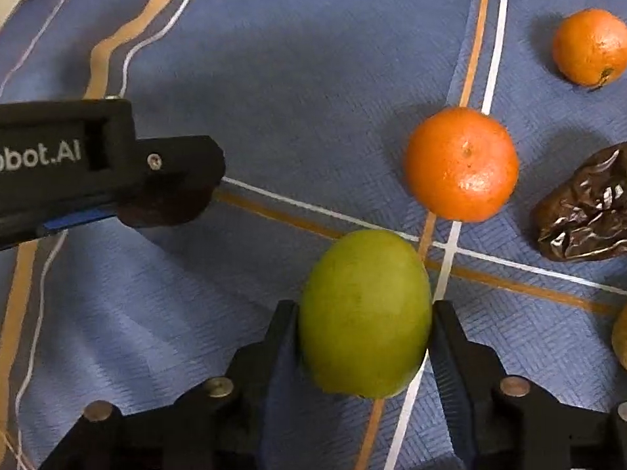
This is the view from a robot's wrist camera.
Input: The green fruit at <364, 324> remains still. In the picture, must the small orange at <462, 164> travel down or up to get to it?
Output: down
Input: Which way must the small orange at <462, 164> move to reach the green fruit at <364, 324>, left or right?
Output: left
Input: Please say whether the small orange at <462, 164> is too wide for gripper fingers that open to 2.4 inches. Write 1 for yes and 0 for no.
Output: 0
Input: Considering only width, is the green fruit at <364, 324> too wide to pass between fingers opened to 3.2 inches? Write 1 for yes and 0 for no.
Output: 0
